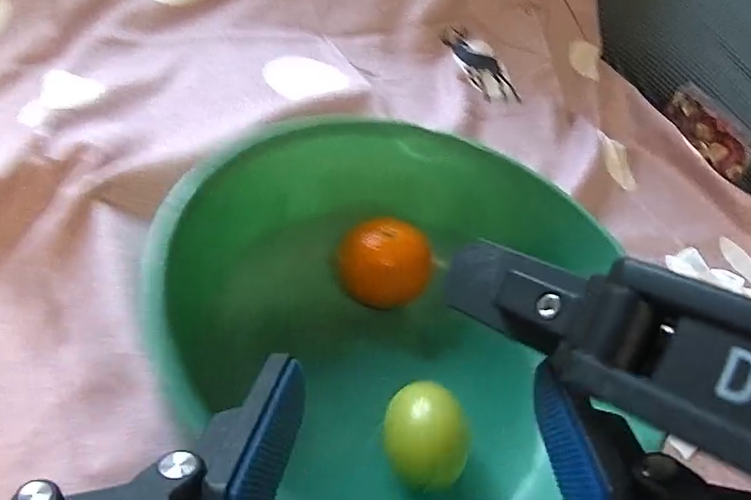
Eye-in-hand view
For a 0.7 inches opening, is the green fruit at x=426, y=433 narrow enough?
Nope.
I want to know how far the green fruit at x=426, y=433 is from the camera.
0.170 meters.
